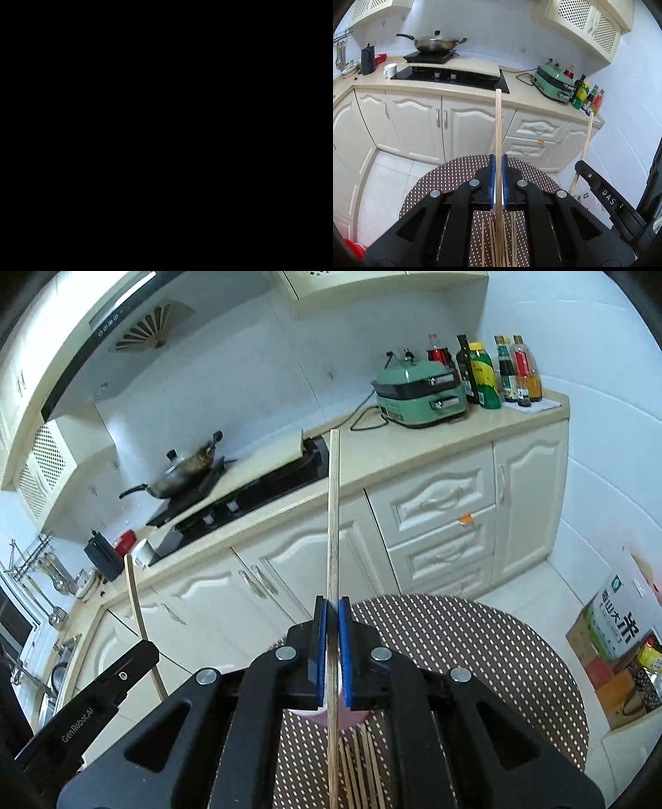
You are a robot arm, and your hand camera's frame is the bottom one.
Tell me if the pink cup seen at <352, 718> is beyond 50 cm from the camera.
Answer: No.
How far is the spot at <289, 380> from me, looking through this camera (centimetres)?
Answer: Maybe 90.3 cm.
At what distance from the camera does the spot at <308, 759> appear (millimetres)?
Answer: Estimated at 249 mm.
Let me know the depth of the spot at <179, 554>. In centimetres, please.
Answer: 71.3 cm or so.
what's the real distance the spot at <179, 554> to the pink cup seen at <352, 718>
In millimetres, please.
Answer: About 707 mm.
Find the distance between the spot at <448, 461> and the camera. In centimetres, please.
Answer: I'd estimate 59.6 cm.
